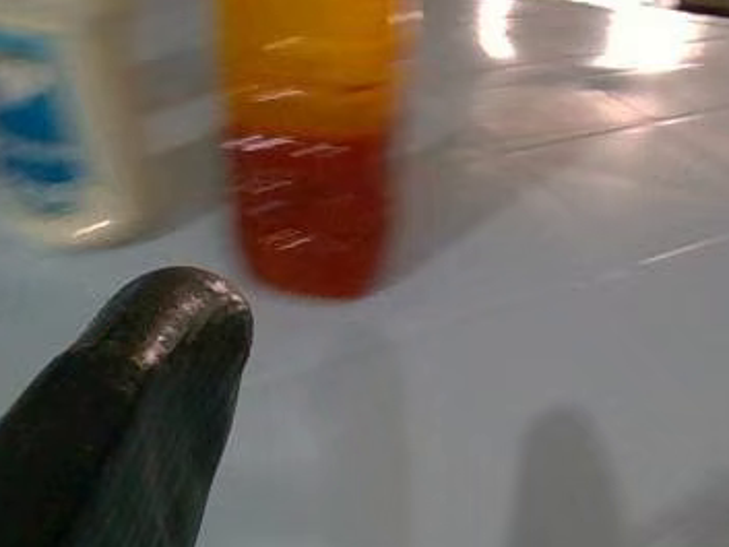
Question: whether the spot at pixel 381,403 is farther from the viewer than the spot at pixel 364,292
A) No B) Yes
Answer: A)

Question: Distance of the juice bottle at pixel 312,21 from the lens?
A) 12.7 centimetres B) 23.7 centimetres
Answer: B)

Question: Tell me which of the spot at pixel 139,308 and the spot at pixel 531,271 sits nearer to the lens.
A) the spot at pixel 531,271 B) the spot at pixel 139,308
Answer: B)

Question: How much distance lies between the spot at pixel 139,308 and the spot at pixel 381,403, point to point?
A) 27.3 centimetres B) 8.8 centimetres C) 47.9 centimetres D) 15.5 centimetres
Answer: D)

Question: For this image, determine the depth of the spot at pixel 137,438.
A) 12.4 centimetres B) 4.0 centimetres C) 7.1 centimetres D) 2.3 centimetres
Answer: C)

